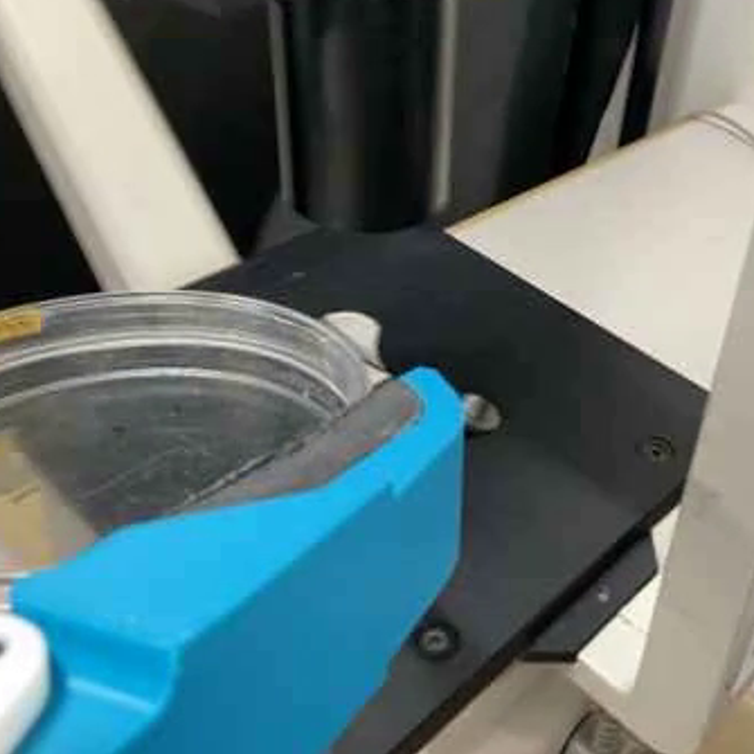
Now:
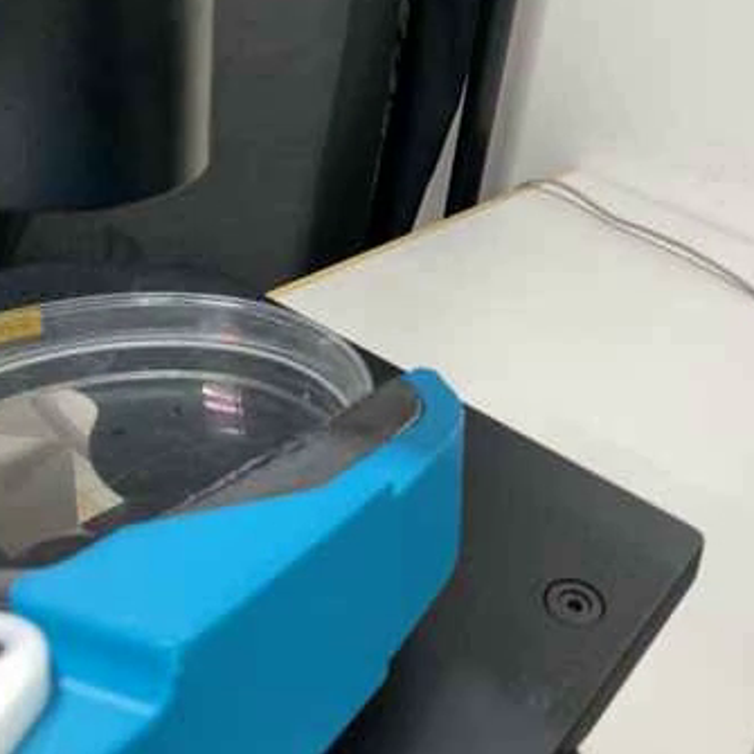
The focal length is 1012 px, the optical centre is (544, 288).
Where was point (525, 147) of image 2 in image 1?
[690, 83]
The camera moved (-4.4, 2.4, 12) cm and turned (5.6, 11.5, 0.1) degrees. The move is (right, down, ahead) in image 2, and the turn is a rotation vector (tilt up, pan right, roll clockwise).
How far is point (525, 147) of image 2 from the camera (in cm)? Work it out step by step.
Match in image 1: (690, 83)
Lens distortion: small
Without the rotation = (690, 83) rotated by (-5.6, -11.5, -0.1) degrees = (485, 186)
Parallax in x = 485 - 525 = -40 px
Pixels from centre = 485 - 544 = -59 px
Depth = (focal length * move right - pixels from centre * move ahead) / parallax = (1012 * (-4.4) - (-59) * 12) / (-40) = (-4452.8 - (-708)) / (-40) = -3744.8 / (-40) = 93.6 cm
